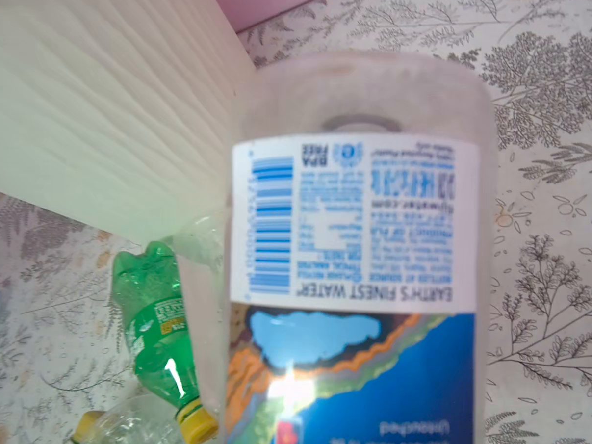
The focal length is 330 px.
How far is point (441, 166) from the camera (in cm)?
5.9
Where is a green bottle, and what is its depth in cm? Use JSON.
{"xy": [147, 289], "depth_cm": 26.1}
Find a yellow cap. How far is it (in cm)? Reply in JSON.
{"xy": [196, 424], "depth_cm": 22.3}
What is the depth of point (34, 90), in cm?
18.1
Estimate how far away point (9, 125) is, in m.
0.187
